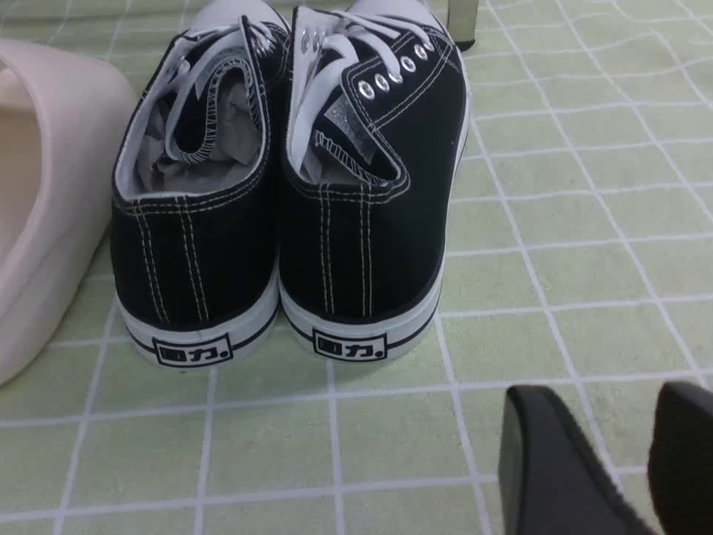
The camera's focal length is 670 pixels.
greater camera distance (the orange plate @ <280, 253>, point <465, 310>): Not visible
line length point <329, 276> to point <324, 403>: 5.2 centimetres
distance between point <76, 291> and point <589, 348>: 23.4 centimetres
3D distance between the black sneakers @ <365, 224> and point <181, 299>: 7.8 centimetres
